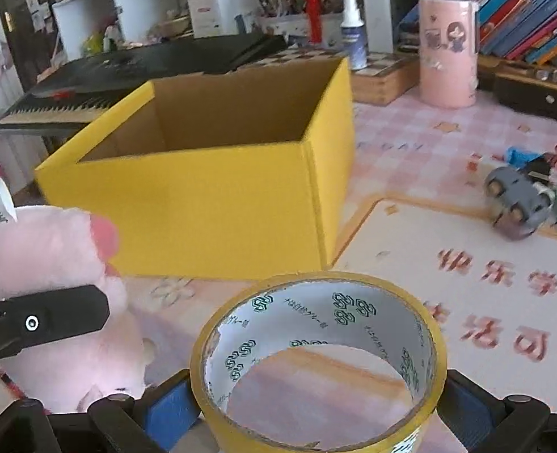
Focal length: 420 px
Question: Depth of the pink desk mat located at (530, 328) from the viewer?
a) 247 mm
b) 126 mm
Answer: a

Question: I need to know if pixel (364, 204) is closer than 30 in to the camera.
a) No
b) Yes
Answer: b

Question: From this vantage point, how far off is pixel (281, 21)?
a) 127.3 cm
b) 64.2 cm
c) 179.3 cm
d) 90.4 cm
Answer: d

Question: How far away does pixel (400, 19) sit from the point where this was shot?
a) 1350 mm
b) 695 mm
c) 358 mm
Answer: b

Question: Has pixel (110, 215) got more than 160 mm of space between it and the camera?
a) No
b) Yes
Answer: b

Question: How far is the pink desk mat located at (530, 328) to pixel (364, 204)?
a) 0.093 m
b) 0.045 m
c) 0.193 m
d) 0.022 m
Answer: c

